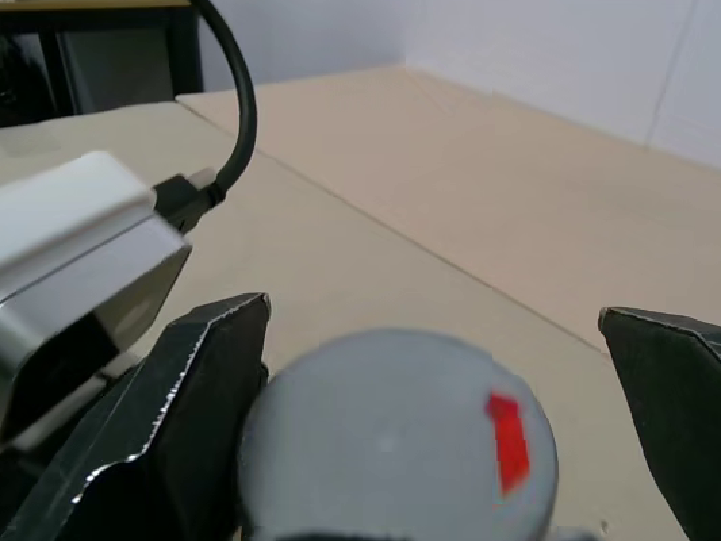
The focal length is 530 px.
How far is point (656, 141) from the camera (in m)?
0.628
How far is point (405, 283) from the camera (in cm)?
34.5
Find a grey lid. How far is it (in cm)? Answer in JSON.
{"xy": [371, 436], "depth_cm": 7.1}
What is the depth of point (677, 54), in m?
0.585
